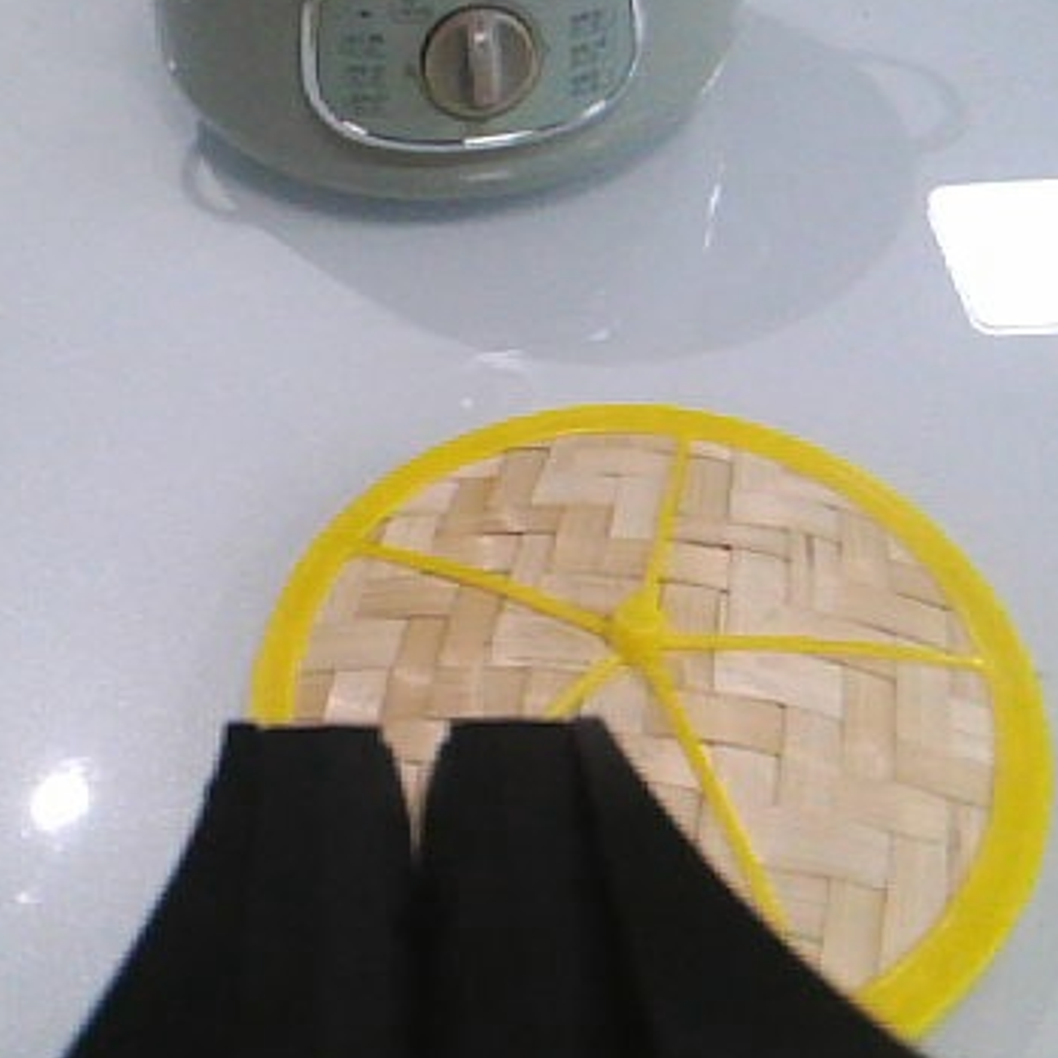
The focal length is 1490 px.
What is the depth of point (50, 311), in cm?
57.6
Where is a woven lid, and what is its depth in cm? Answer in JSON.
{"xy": [676, 573], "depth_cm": 42.7}
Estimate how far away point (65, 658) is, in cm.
46.4
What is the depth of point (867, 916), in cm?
36.9
